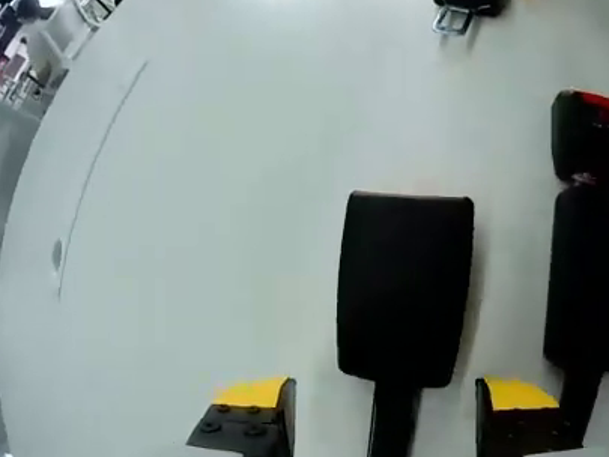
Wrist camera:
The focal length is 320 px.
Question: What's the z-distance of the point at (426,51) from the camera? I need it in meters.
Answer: 0.159 meters

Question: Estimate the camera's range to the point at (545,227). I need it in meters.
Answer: 0.111 meters

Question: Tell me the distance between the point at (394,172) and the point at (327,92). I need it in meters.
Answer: 0.069 meters

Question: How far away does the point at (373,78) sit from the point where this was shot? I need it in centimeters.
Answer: 16.7 centimeters

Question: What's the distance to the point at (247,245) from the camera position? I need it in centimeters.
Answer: 17.0 centimeters

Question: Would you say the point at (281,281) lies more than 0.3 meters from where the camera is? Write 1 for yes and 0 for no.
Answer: 0

